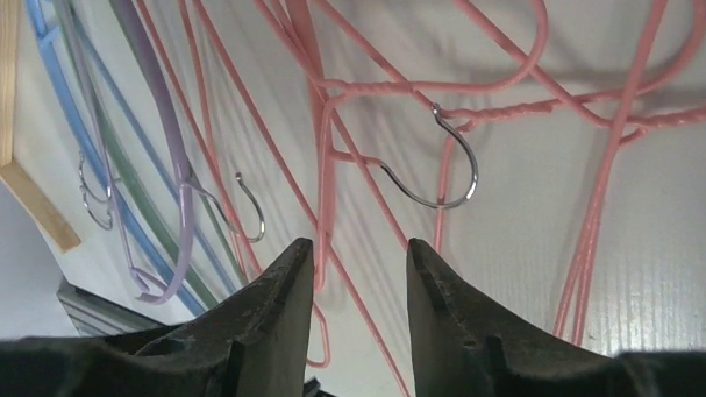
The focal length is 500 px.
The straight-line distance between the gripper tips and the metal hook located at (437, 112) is 0.114 m.
